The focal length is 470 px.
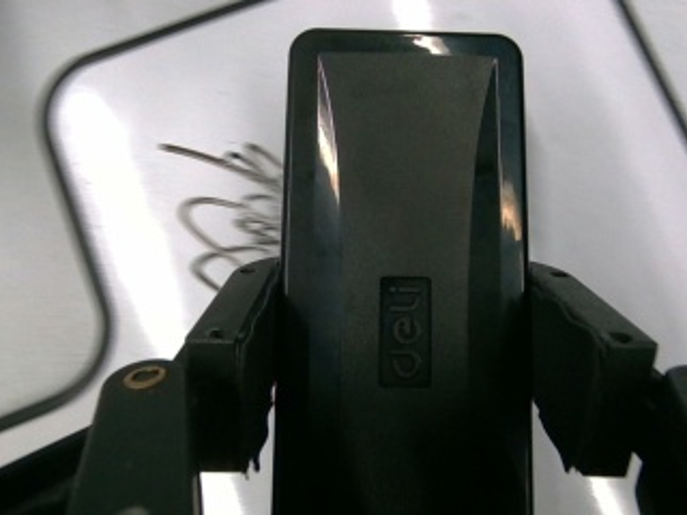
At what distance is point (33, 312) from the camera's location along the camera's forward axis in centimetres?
12.1

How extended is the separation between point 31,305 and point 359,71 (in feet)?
0.34

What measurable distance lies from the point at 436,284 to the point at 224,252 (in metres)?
0.06

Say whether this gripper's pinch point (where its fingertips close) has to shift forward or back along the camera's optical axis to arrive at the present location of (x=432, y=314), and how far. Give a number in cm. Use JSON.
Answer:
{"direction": "back", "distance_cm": 3.4}

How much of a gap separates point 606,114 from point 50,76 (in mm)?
153

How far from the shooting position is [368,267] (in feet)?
0.26

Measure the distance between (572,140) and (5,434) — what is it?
16.3 centimetres

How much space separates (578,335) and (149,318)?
0.10 meters

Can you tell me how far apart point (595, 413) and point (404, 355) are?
0.094 feet

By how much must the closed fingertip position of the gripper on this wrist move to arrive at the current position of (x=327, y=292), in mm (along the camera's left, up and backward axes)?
(13, 0, 33)

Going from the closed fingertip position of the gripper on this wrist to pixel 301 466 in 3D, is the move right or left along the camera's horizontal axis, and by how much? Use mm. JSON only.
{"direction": "left", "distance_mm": 17}

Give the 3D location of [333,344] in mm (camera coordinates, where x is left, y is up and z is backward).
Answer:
(2, -15, -78)

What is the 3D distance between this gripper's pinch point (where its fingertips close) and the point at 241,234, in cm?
3.9

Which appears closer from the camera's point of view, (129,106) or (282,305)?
(282,305)

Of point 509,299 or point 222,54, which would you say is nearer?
point 509,299

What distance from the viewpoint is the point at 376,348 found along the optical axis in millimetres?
78

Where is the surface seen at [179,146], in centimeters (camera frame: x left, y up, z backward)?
(4.3, 2.9, -12.3)

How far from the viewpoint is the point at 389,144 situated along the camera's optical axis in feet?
0.27

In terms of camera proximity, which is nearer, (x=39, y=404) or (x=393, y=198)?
(x=393, y=198)

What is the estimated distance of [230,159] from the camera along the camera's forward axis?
0.12 m

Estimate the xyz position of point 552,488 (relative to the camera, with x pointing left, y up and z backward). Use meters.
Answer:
(-0.051, -0.056, -0.112)

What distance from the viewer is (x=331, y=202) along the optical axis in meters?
0.08

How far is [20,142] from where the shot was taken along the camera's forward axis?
0.13m

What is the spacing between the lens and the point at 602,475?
65mm

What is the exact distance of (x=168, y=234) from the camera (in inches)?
4.75
